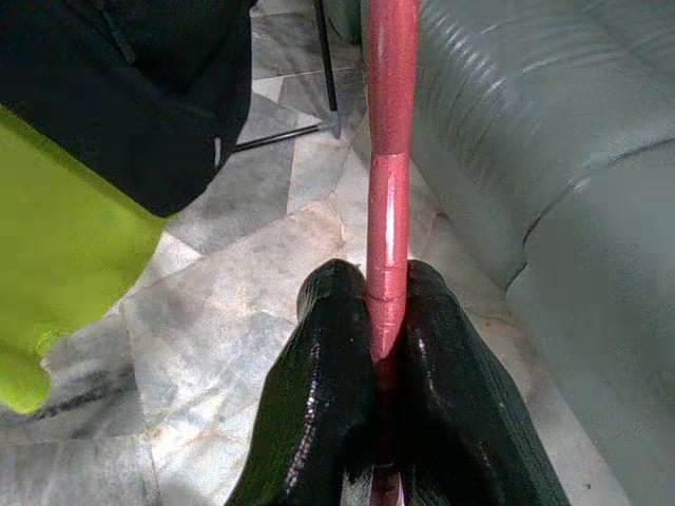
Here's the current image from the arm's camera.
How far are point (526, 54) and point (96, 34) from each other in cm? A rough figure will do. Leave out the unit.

47

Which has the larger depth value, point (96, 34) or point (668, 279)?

point (668, 279)

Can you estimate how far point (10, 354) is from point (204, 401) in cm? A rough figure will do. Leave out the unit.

30

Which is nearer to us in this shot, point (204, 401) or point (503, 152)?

point (503, 152)

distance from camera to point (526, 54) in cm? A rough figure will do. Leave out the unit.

52

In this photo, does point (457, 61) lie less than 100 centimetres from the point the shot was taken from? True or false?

true

